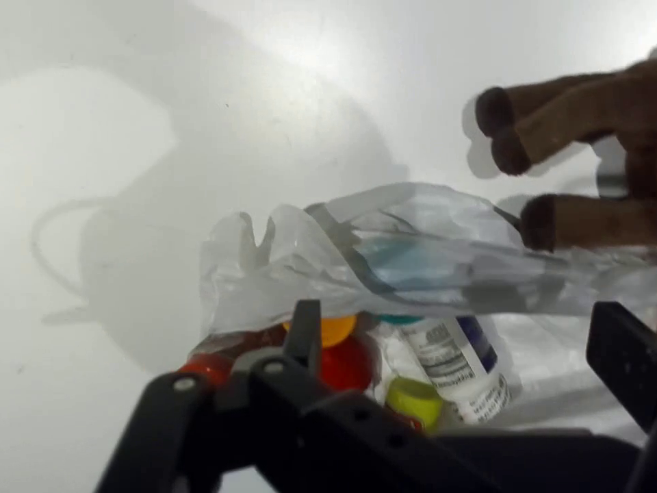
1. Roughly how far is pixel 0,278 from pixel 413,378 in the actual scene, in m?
Roughly 0.364 m.
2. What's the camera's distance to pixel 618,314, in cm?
About 13.9 cm from the camera.
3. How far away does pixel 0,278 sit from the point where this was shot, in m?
Depth: 0.454 m.
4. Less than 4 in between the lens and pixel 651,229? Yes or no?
No.
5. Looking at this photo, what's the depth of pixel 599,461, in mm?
86 mm, roughly.
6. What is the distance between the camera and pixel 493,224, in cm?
It's 30.3 cm away.
